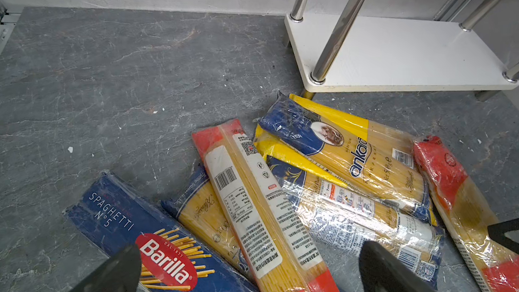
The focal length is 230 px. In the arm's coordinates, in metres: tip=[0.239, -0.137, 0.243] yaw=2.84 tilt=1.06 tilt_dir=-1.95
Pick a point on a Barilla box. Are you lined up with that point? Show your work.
Barilla box: pixel (199, 287)
Where the gripper would land if it went straight down: (225, 279)
Offset right in the picture ≈ -0.028 m
Offset up in the picture ≈ -0.007 m
Picture right, in the arm's axes = (cos(yaw), sin(yaw)) = (cos(2.84), sin(2.84)) = (-0.955, 0.297)
Picture up, in the arm's axes = (-sin(yaw), cos(yaw)) = (-0.297, -0.955)
Move = offset right × picture right + offset up × picture up = -0.028 × (-0.955, 0.297) + (-0.007) × (-0.297, -0.955) = (0.029, -0.002) m
New position = tip + move = (0.239, -0.137) + (0.029, -0.002) = (0.268, -0.139) m
Length of the move = √(0.029² + (-0.002)²) = 0.029 m
Lined up (within 0.02 m)? 0.029 ≥ 0.02, so no
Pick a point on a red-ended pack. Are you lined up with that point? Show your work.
Red-ended pack: pixel (514, 288)
Where the gripper would land if it went straight down: (225, 279)
Offset right in the picture ≈ 0.395 m
Offset up in the picture ≈ -0.010 m
Picture right, in the arm's axes = (cos(yaw), sin(yaw)) = (cos(2.84), sin(2.84)) = (-0.955, 0.297)
Picture up, in the arm's axes = (-sin(yaw), cos(yaw)) = (-0.297, -0.955)
Move = offset right × picture right + offset up × picture up = 0.395 × (-0.955, 0.297) + (-0.010) × (-0.297, -0.955) = (-0.374, 0.127) m
New position = tip + move = (0.239, -0.137) + (-0.374, 0.127) = (-0.135, -0.010) m
Length of the move = √((-0.374)² + 0.127²) = 0.395 m
Lined up (within 0.02 m)? 0.395 ≥ 0.02, so no
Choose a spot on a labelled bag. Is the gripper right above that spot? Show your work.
Labelled bag: pixel (344, 219)
Where the gripper would land if it went straight down: (225, 279)
Offset right in the picture ≈ 0.162 m
Offset up in the picture ≈ 0.067 m
Picture right, in the arm's axes = (cos(yaw), sin(yaw)) = (cos(2.84), sin(2.84)) = (-0.955, 0.297)
Picture up, in the arm's axes = (-sin(yaw), cos(yaw)) = (-0.297, -0.955)
Move = offset right × picture right + offset up × picture up = 0.162 × (-0.955, 0.297) + 0.067 × (-0.297, -0.955) = (-0.175, -0.016) m
New position = tip + move = (0.239, -0.137) + (-0.175, -0.016) = (0.064, -0.153) m
Length of the move = √((-0.175)² + (-0.016)²) = 0.176 m
Lined up (within 0.02 m)? 0.176 ≥ 0.02, so no
